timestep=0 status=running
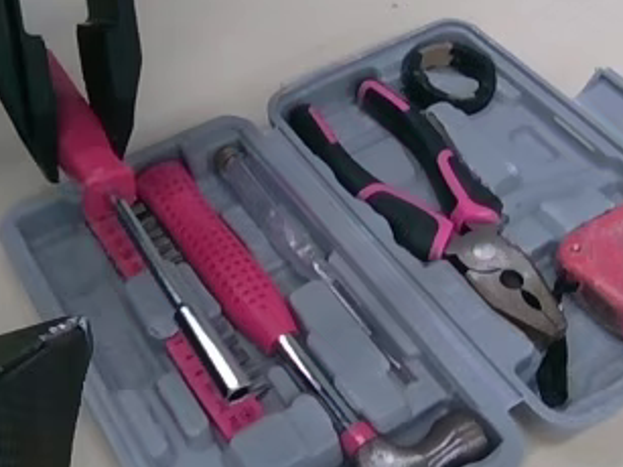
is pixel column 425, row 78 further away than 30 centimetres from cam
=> yep
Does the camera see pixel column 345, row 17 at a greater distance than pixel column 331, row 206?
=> yep
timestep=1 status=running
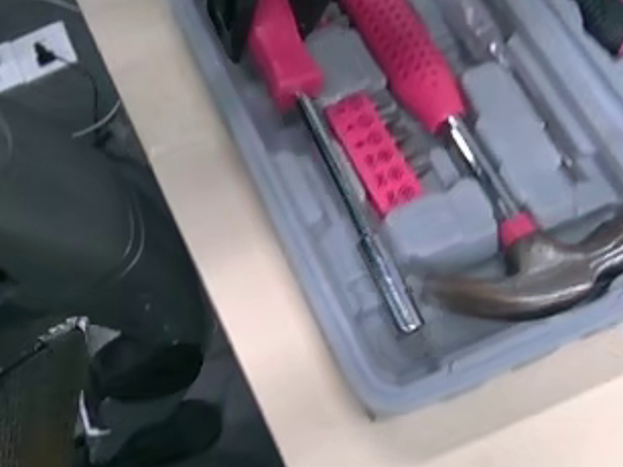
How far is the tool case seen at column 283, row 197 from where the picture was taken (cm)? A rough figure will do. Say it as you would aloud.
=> twenty-eight centimetres
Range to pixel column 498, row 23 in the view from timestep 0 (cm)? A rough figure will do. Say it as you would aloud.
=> forty-five centimetres
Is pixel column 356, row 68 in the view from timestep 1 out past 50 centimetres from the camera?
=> nope
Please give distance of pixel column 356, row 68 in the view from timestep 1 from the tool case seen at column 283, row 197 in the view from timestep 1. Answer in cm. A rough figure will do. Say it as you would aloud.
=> six centimetres
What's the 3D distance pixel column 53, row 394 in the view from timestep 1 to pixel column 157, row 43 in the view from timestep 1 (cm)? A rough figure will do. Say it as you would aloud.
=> twenty-six centimetres
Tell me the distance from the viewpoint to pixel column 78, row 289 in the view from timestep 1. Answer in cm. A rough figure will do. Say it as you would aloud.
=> forty-nine centimetres
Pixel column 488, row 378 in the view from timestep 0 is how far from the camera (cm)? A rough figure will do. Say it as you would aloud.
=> twenty-nine centimetres
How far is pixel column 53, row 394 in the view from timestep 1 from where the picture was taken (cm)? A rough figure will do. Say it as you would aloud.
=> nine centimetres
